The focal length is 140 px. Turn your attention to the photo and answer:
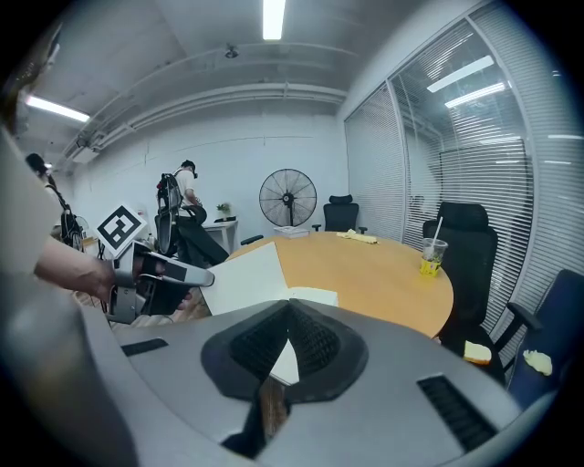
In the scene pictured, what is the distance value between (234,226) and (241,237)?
0.757ft

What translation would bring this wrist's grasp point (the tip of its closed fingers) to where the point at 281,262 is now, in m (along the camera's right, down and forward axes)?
(-0.033, 0.082, 0.470)

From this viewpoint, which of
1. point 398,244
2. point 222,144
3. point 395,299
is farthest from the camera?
point 222,144

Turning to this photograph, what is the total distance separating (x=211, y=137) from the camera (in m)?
1.933

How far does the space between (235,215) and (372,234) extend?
2122 mm

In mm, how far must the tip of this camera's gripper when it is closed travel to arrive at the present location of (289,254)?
551

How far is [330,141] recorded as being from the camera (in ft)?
7.039

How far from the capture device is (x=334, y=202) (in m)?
1.991

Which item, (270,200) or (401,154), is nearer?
(401,154)

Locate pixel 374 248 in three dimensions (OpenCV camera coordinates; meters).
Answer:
(0.453, 0.097, 0.674)

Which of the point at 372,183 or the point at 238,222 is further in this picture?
the point at 238,222

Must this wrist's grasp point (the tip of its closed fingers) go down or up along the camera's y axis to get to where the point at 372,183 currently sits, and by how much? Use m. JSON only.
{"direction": "up", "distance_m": 0.644}

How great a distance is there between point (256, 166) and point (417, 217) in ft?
7.503

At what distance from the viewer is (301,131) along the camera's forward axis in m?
2.105

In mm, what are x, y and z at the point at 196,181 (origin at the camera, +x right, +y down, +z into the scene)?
(-1638, -865, 2046)

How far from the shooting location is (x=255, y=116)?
6.455 feet

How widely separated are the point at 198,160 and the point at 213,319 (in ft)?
9.141

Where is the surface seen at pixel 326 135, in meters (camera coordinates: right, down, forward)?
(0.634, -1.705, 2.131)

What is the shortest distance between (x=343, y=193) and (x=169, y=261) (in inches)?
96.30

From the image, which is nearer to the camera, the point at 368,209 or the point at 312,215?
the point at 368,209

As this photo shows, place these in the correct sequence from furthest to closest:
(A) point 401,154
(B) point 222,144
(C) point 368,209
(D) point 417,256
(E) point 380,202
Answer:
(B) point 222,144 → (C) point 368,209 → (E) point 380,202 → (A) point 401,154 → (D) point 417,256

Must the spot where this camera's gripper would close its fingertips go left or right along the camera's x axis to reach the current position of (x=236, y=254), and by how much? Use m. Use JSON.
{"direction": "left", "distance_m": 0.275}

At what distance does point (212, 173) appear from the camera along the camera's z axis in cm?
206.6

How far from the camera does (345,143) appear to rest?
1.984 meters

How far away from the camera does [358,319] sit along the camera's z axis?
2.62 inches

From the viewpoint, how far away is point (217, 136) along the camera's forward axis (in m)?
1.947

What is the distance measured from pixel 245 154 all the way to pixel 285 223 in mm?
1376
